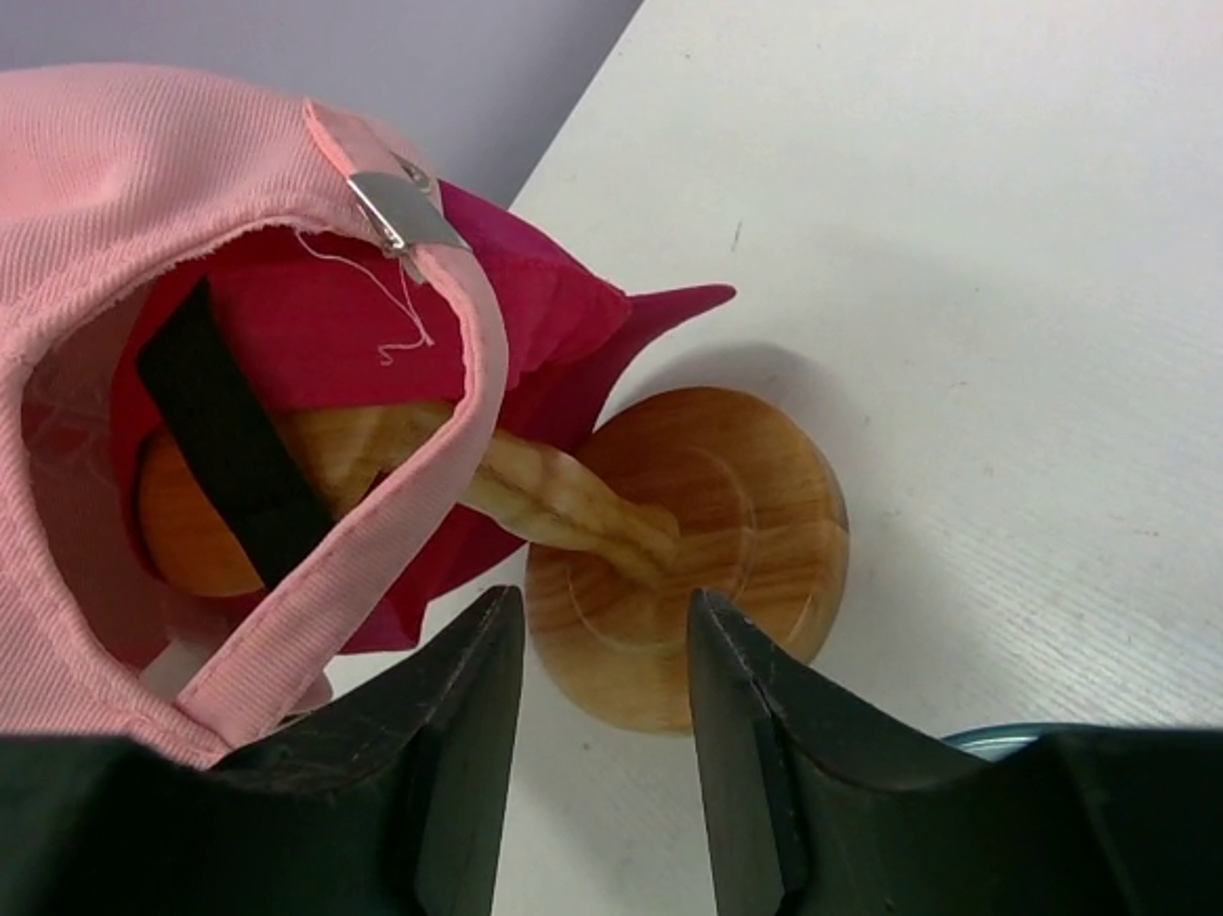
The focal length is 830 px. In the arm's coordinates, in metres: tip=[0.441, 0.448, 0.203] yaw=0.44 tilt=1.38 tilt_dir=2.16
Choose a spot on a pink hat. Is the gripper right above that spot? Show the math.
Pink hat: at (101, 188)
Where the gripper would land: (922, 737)
Offset right in the image ≈ -0.048 m
Offset up in the image ≈ 0.063 m
Image right, in the arm's axes = (cos(yaw), sin(yaw)) = (cos(0.44), sin(0.44)) = (0.905, 0.426)
Image up, in the arm's axes = (-sin(yaw), cos(yaw)) = (-0.426, 0.905)
Move = offset right · image right + offset up · image up = -0.048 · (0.905, 0.426) + 0.063 · (-0.426, 0.905) = (-0.070, 0.037) m
Goal = tip + move = (0.441, 0.448) + (-0.070, 0.037) = (0.371, 0.485) m
Distance to move = √((-0.070)² + 0.037²) = 0.079 m
Lined up (within 0.02 m)? 0.079 ≥ 0.02, so no
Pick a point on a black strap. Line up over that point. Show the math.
Black strap: at (227, 440)
Where the gripper would land: (922, 737)
Offset right in the image ≈ -0.073 m
Offset up in the image ≈ 0.041 m
Image right, in the arm's axes = (cos(yaw), sin(yaw)) = (cos(0.44), sin(0.44)) = (0.905, 0.426)
Image up, in the arm's axes = (-sin(yaw), cos(yaw)) = (-0.426, 0.905)
Move = offset right · image right + offset up · image up = -0.073 · (0.905, 0.426) + 0.041 · (-0.426, 0.905) = (-0.084, 0.006) m
Goal = tip + move = (0.441, 0.448) + (-0.084, 0.006) = (0.357, 0.454) m
Distance to move = √((-0.084)² + 0.006²) = 0.084 m
Lined up to begin with (within 0.02 m)? 0.084 ≥ 0.02, so no
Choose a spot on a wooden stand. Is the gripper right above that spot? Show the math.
Wooden stand: at (742, 517)
Where the gripper would land: (922, 737)
Offset right in the image ≈ -0.049 m
Offset up in the image ≈ 0.088 m
Image right, in the arm's axes = (cos(yaw), sin(yaw)) = (cos(0.44), sin(0.44)) = (0.905, 0.426)
Image up, in the arm's axes = (-sin(yaw), cos(yaw)) = (-0.426, 0.905)
Move = offset right · image right + offset up · image up = -0.049 · (0.905, 0.426) + 0.088 · (-0.426, 0.905) = (-0.082, 0.059) m
Goal = tip + move = (0.441, 0.448) + (-0.082, 0.059) = (0.359, 0.507) m
Distance to move = √((-0.082)² + 0.059²) = 0.101 m
Lined up (within 0.02 m)? 0.101 ≥ 0.02, so no
